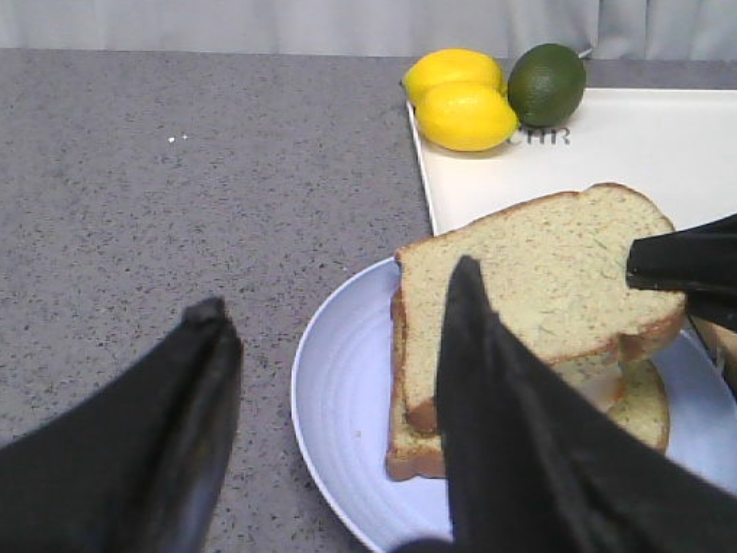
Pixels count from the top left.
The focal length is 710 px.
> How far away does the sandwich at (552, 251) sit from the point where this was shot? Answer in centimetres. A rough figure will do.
35 cm.
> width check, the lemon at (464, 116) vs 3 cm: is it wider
Yep.
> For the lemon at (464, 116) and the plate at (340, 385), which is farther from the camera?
The lemon.
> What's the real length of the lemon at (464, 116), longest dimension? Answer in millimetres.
82 mm.
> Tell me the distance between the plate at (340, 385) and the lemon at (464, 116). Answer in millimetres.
267 mm.
